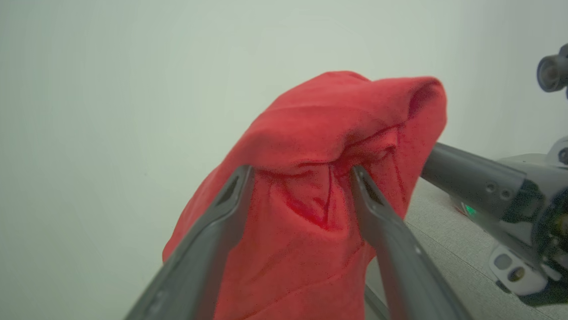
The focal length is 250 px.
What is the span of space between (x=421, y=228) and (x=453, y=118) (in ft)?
1.651

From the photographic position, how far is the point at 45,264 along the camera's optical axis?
0.509m

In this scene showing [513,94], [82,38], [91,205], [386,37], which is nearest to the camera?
[82,38]

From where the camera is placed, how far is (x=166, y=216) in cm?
56.9

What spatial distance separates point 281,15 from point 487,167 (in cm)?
50.5

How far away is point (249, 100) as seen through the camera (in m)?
0.545

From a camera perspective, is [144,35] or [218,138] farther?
[218,138]

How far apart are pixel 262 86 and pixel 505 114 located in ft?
3.262

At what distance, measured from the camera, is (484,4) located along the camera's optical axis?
66.7 centimetres

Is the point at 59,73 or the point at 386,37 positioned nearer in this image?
the point at 59,73

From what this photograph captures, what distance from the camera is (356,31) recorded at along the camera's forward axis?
0.571m

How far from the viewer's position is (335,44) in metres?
0.565

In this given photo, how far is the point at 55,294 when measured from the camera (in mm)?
535

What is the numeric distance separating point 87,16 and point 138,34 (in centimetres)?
7.6

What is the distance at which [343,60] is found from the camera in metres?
0.585

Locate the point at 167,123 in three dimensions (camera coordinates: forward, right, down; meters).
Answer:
(0.504, -0.234, -0.074)

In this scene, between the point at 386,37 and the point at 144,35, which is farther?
the point at 386,37

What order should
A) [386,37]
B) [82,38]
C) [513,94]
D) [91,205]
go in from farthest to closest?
[513,94] > [386,37] > [91,205] > [82,38]

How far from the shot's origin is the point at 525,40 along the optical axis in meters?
0.780

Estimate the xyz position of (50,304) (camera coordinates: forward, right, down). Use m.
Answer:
(0.536, -0.527, 0.324)

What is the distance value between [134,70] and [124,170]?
0.654 ft

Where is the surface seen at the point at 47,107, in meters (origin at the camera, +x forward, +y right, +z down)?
(0.428, -0.411, -0.092)

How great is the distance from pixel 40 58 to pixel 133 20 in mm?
161
